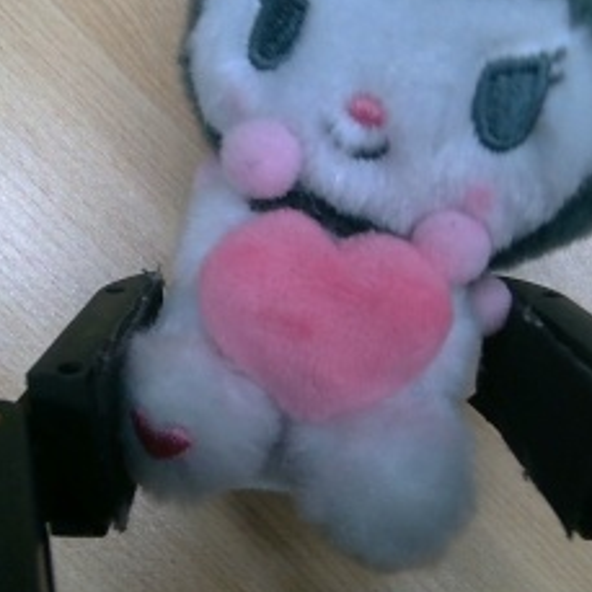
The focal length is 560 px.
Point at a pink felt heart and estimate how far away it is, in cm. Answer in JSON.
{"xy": [363, 244], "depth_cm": 7.0}
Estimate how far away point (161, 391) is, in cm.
7.2
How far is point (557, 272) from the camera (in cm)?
11.7
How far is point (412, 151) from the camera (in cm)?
7.0
